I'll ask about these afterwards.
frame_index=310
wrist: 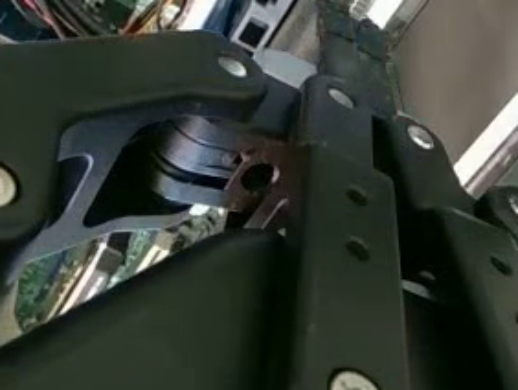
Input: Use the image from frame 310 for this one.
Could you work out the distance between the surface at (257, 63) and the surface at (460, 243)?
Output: 1.7 inches
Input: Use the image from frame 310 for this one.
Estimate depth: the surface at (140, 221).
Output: 4.5 inches
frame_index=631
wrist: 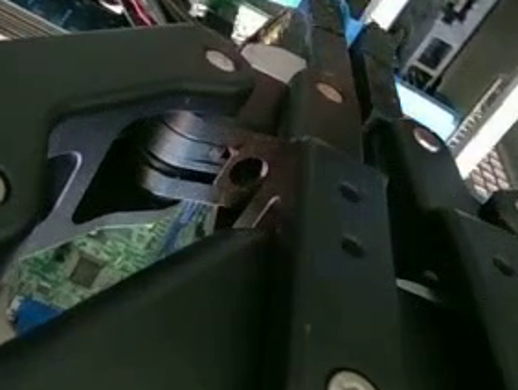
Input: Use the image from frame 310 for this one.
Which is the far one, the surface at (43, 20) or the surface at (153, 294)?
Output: The surface at (43, 20)
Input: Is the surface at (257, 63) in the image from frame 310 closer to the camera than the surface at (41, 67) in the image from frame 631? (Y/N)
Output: N
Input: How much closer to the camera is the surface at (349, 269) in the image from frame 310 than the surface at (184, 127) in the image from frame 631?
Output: 1.1 inches
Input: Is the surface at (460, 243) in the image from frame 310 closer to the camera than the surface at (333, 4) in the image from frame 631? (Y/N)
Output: Y
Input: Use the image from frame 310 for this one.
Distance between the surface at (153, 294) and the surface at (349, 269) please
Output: 0.8 inches
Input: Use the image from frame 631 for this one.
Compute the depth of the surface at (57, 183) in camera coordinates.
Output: 3.8 inches
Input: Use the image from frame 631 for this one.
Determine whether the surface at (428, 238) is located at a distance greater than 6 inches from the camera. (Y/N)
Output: N
